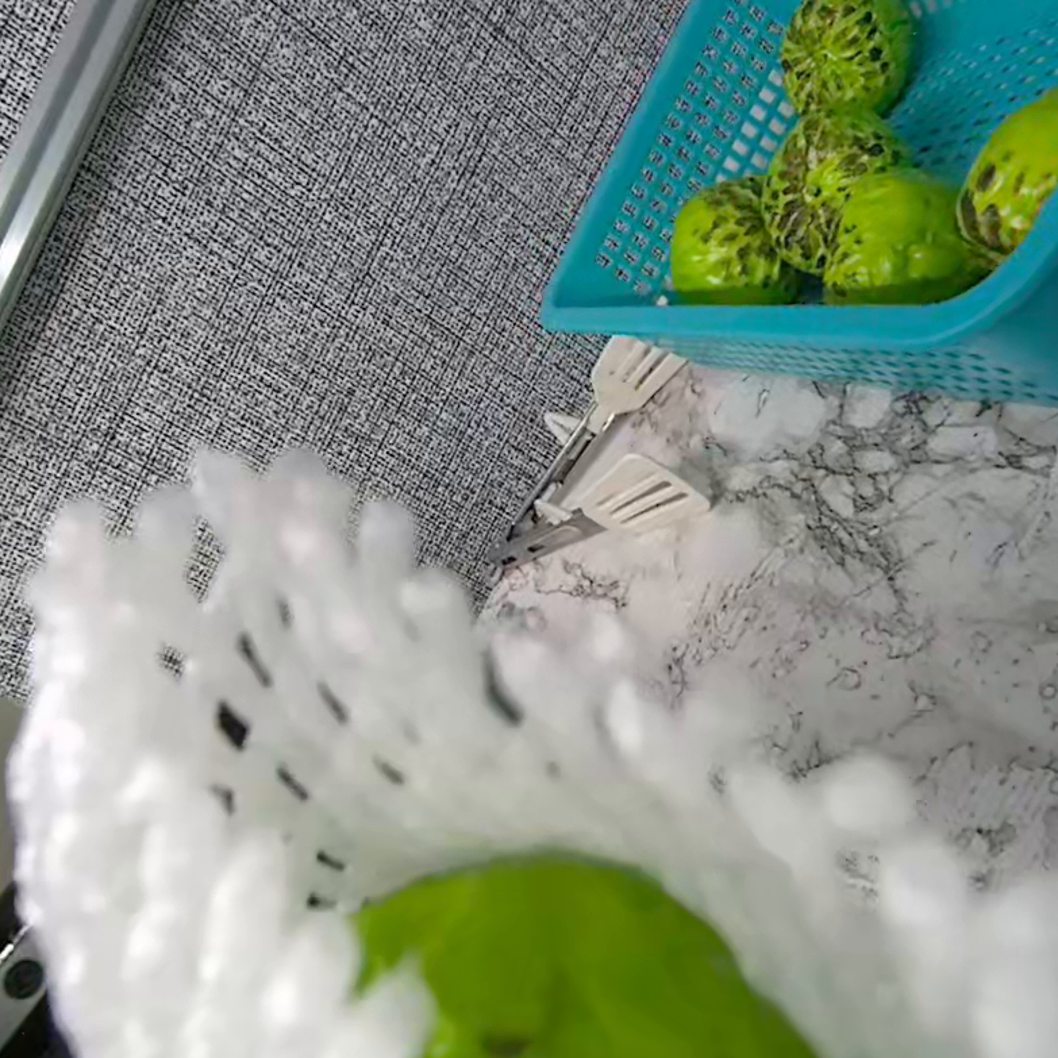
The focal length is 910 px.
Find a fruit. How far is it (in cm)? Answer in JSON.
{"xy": [850, 38], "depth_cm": 47.8}
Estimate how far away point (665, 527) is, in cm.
55.6
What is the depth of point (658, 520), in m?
0.553
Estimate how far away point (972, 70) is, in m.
0.470
